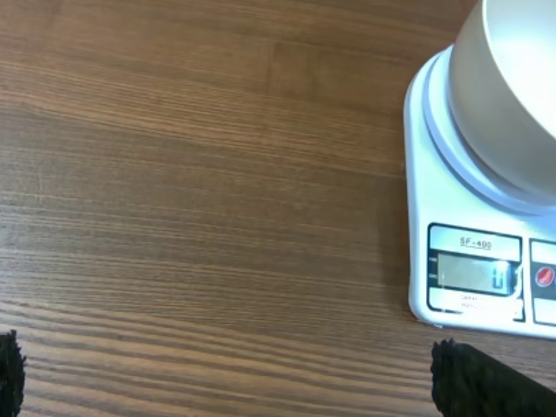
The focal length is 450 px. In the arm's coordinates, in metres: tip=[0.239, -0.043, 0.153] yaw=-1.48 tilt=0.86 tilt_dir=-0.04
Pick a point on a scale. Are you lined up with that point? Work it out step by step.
Scale: at (518, 268)
Going straight down, the gripper lands at: (194, 379)
Offset right in the picture: about 0.205 m
Offset up in the picture: about 0.068 m
Picture right, in the arm's axes = (cos(yaw), sin(yaw)) = (cos(-1.48), sin(-1.48)) = (0.091, -0.996)
Picture up, in the arm's axes = (-sin(yaw), cos(yaw)) = (0.996, 0.091)
Move = offset right * picture right + offset up * picture up = 0.205 * (0.091, -0.996) + 0.068 * (0.996, 0.091) = (0.086, -0.198) m
Goal = tip + move = (0.239, -0.043) + (0.086, -0.198) = (0.325, -0.241) m
Length of the move = sqrt(0.086^2 + (-0.198)^2) = 0.216 m
Lined up (within 0.02 m)? 0.216 >= 0.02, so no
